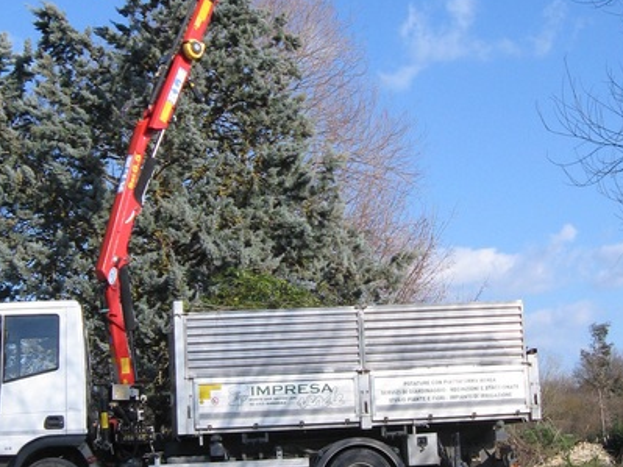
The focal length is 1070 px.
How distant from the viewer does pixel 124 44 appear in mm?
21714

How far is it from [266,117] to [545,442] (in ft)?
27.8

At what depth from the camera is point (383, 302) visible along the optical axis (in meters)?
22.0

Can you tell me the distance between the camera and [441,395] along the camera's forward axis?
1408 cm

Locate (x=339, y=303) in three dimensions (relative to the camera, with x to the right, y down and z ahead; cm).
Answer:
(56, 139, 2129)

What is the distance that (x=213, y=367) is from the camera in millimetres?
14007

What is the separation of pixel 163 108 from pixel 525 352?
6.77 m

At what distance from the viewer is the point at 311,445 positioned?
14.4 meters

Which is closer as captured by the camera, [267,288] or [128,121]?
[267,288]

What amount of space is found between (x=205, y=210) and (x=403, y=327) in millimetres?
7947

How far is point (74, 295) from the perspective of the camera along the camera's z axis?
20114mm

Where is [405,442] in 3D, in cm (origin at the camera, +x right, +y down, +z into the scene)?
(124, 277, 1430)

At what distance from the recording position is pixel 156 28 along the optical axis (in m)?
21.8

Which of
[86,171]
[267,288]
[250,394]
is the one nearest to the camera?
[250,394]

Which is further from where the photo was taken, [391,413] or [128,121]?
[128,121]

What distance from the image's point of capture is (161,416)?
16.0m

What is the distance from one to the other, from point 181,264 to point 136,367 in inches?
184

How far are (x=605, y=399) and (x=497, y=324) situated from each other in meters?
16.9

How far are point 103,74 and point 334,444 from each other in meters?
10.7

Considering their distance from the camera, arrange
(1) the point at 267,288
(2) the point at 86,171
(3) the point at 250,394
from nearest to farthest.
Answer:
(3) the point at 250,394 < (1) the point at 267,288 < (2) the point at 86,171

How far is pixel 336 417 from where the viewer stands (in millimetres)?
14000

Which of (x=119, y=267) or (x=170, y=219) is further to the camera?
(x=170, y=219)

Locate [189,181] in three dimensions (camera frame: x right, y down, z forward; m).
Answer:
(-2.46, -1.04, 21.77)
